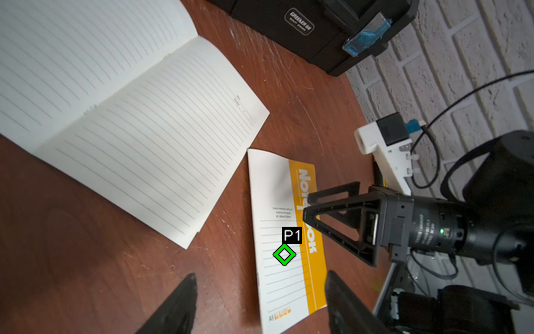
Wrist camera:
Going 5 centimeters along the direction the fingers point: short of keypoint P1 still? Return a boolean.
True
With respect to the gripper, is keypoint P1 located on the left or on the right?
right
